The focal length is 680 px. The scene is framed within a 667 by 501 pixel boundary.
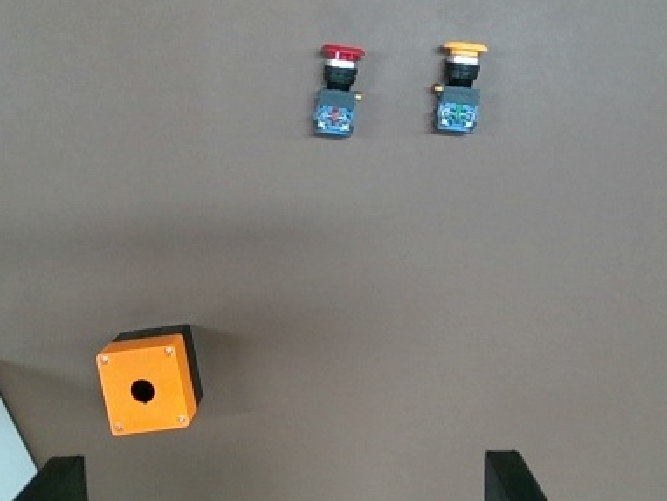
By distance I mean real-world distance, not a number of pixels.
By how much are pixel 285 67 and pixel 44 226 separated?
274mm

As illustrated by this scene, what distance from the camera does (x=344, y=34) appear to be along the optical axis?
1.968 ft

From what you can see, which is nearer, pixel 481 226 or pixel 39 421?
pixel 481 226

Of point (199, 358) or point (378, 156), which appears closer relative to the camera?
point (378, 156)

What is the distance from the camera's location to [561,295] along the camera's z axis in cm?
64.7

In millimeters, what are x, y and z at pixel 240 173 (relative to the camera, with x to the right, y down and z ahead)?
(-87, -72, 627)

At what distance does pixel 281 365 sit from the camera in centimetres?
66.5

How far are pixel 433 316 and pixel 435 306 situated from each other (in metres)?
0.011

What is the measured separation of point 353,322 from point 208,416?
173 millimetres

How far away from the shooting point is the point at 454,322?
2.144 ft

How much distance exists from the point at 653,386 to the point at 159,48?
0.571 m

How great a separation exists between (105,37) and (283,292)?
28.7 cm

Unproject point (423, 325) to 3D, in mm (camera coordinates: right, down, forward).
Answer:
(86, 71, 655)

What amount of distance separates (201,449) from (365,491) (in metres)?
0.170

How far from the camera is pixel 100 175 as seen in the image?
629mm

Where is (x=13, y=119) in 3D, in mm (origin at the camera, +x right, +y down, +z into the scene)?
(-298, -122, 619)

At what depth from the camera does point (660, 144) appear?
616 millimetres

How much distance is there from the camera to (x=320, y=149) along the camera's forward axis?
62.1cm

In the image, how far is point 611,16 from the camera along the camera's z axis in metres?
0.593

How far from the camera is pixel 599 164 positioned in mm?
621

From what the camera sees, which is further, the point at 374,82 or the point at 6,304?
the point at 6,304
